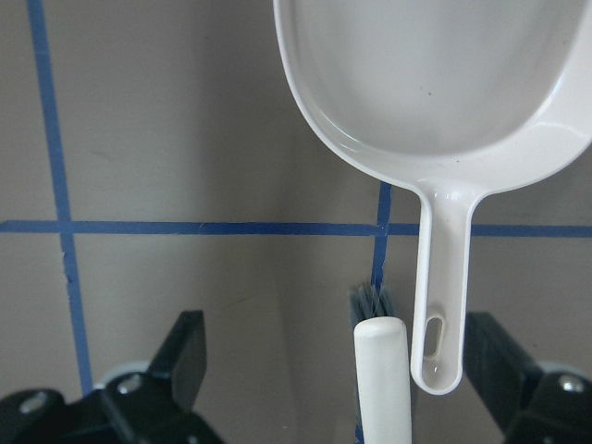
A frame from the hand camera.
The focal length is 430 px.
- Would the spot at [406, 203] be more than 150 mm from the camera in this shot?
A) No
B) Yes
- B
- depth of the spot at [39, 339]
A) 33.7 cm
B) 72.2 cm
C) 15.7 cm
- A
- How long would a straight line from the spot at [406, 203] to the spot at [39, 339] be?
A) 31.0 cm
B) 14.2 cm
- A
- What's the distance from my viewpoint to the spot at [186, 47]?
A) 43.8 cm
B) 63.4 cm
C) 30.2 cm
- C
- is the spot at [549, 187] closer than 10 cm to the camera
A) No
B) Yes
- A
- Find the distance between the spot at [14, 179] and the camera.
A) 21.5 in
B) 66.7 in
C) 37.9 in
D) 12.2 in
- D
